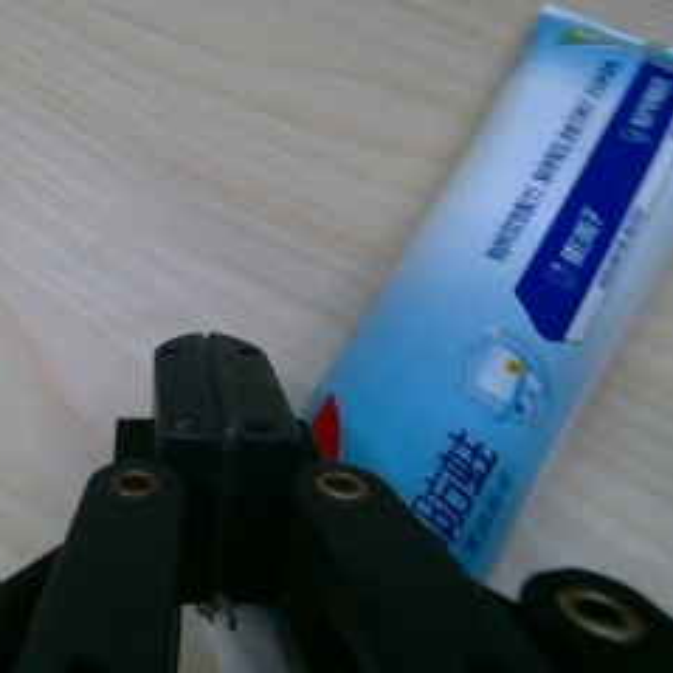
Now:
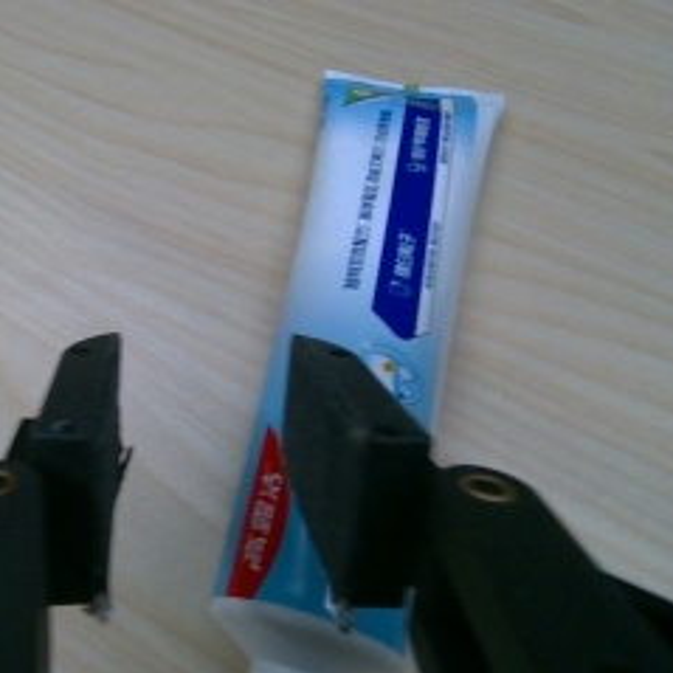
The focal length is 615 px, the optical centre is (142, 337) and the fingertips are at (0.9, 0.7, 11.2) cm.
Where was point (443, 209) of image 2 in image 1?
[655, 195]
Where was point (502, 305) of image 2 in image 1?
out of view
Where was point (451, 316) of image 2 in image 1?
[624, 325]
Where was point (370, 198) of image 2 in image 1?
[556, 158]
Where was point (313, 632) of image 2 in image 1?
out of view
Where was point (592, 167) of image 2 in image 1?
out of view
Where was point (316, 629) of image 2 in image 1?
out of view
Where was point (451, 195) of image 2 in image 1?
out of view
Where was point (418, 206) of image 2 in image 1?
[620, 183]
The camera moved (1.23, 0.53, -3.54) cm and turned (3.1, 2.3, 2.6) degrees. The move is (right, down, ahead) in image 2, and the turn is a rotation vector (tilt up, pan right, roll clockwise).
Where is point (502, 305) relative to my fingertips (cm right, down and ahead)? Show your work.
Match in image 1: out of view, so can't triangulate
Estimated depth: about 17.2 cm
Right of the camera = (x - centre x) * depth / focal length = (502 - 142) * 17.2 / 615 = 10.1 cm
Down from the camera = (y - centre y) * depth / focal length = (305 - 337) * 17.2 / 615 = -0.9 cm
Offset = (right, down, depth) - fingertips = (10.1, -0.9, 17.2) - (0.9, 0.7, 11.2) = (9.2, -1.6, 6.0) cm
Between the fingers? no
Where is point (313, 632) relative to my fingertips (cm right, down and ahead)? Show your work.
Match in image 1: out of view, so can't triangulate
Estimated depth: about 13.0 cm
Right of the camera = (x - centre x) * depth / focal length = (313 - 142) * 13.0 / 615 = 3.6 cm
Down from the camera = (y - centre y) * depth / focal length = (632 - 337) * 13.0 / 615 = 6.2 cm
Offset = (right, down, depth) - fingertips = (3.6, 6.2, 13.0) - (0.9, 0.7, 11.2) = (2.7, 5.5, 1.8) cm
Between the fingers? no
